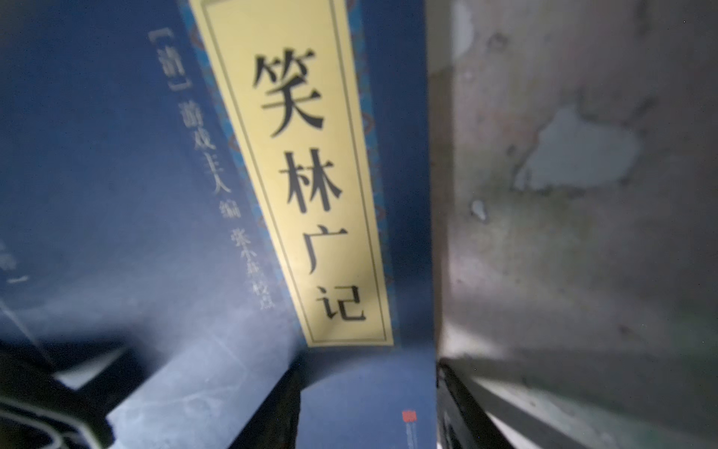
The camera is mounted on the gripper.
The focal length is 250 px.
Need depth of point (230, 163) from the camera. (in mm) 61 mm
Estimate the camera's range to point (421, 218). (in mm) 64 mm
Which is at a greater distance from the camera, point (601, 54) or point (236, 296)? point (236, 296)
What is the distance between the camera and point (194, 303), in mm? 80 mm
